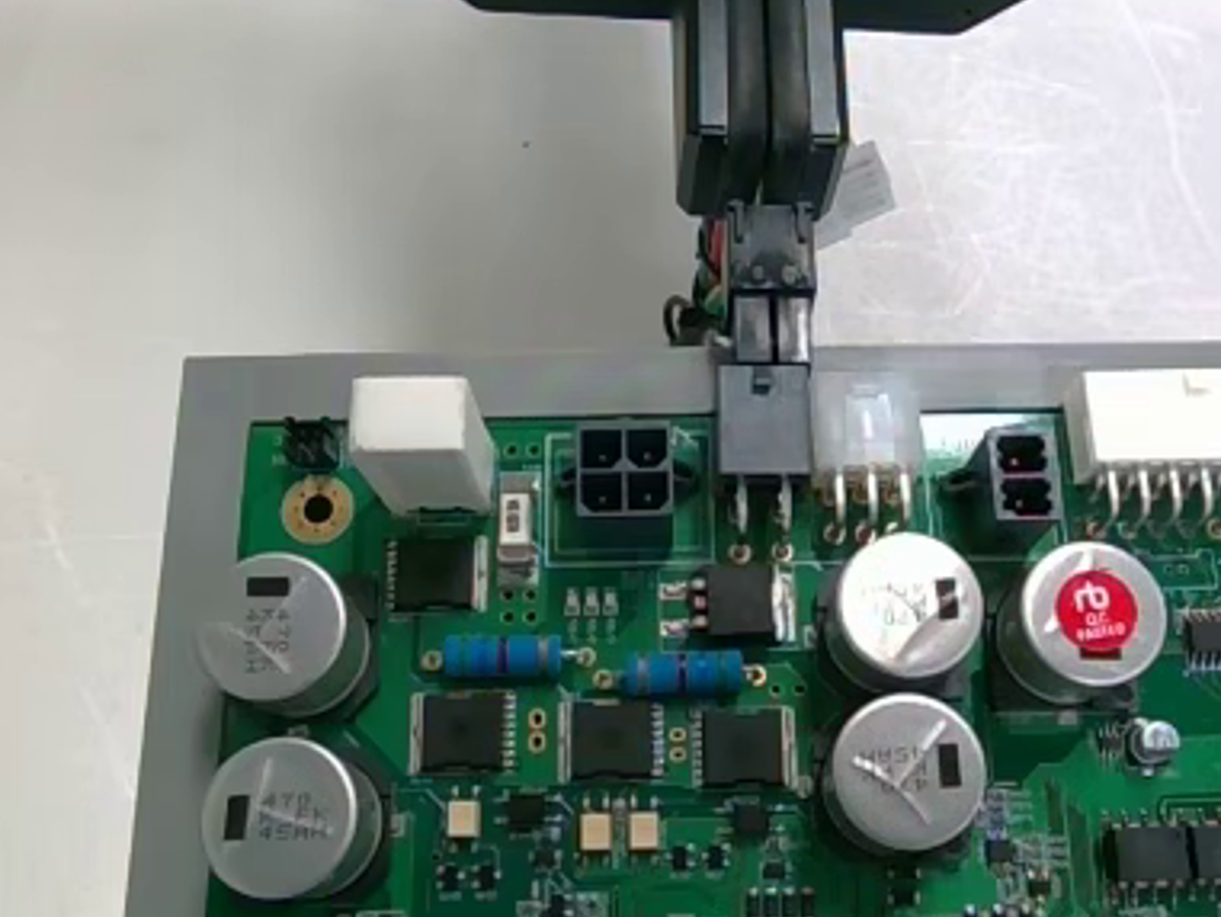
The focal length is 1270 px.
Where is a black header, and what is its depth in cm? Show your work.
Position in the image: (761, 431)
Opposite edges: (764, 367), (764, 476)
Size in pixels = 476 − 367 = 109 px
True size ≈ 1.6 cm
Depth = focal length × true size ÷ size in pixels = 1270 × 1.6 ÷ 109 = 18.6 cm
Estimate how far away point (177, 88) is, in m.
0.399
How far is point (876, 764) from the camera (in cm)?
15.7
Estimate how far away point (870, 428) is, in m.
0.181
